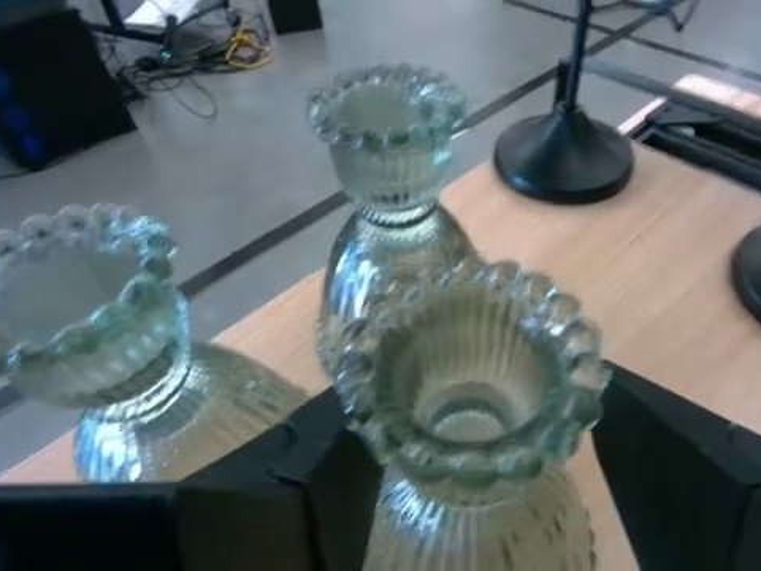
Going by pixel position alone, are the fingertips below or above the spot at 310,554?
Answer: Above
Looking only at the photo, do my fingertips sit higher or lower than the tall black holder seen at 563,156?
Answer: Lower
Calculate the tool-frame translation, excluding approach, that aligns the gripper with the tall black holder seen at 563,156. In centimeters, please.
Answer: 4.5 cm to the right / 3.3 cm up
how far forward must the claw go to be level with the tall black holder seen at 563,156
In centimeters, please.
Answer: Approximately 14.9 cm
